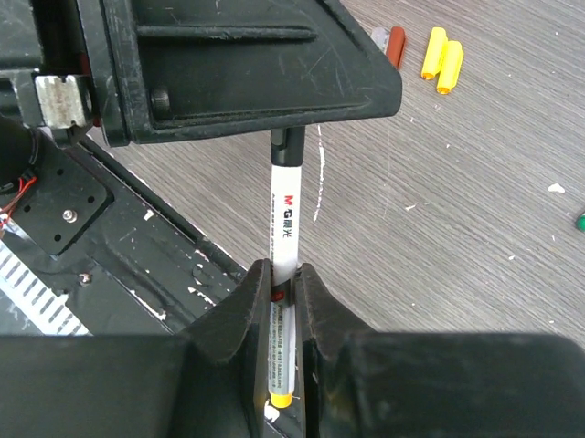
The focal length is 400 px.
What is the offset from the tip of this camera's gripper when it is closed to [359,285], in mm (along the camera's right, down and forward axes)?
(53, 28, 139)

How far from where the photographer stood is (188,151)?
0.329m

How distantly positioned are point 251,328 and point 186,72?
0.209 feet

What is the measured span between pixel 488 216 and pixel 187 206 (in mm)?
230

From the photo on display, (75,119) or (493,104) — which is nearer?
(75,119)

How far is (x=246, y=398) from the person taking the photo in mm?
71

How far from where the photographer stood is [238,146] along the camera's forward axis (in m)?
0.325

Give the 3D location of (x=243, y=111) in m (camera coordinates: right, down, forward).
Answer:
(-0.013, -0.029, 0.106)

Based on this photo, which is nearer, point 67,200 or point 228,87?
point 228,87

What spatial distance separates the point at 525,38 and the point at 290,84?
301mm

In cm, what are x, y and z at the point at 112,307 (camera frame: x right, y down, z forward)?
(-13.9, 6.8, 30.2)

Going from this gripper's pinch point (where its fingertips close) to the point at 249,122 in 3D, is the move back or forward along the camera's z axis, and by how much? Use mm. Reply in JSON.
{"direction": "back", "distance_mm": 45}

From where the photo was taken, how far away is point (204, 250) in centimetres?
30.8

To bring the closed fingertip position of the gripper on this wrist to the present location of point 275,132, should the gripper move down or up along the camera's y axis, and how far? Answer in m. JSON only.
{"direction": "up", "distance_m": 0.047}

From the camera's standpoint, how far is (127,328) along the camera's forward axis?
0.975ft

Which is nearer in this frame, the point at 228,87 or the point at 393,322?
the point at 228,87

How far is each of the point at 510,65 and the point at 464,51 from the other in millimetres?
37

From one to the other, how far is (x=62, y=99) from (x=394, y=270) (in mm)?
251

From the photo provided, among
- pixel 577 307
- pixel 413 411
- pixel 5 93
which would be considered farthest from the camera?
pixel 577 307

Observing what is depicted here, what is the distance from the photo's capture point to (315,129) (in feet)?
1.053

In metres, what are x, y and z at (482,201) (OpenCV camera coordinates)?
(0.140, -0.013, 0.292)

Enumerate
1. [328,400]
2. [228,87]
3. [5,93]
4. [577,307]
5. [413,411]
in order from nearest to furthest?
1. [413,411]
2. [328,400]
3. [5,93]
4. [228,87]
5. [577,307]

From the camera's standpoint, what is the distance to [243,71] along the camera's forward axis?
104mm

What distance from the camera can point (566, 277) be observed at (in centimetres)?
27.3

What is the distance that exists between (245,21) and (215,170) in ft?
0.747

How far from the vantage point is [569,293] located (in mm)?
271

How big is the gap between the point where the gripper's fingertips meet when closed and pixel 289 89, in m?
0.068
